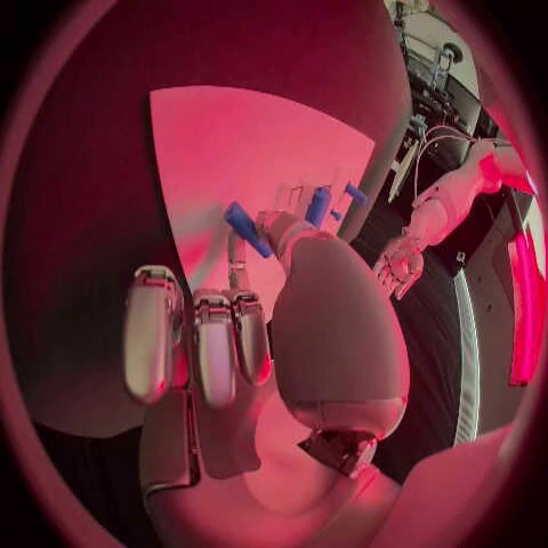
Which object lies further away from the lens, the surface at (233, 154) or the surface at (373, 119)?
the surface at (373, 119)
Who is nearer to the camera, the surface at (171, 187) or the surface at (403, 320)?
the surface at (171, 187)
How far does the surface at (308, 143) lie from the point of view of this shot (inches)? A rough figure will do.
~5 inches
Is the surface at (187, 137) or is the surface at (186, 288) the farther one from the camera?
the surface at (186, 288)
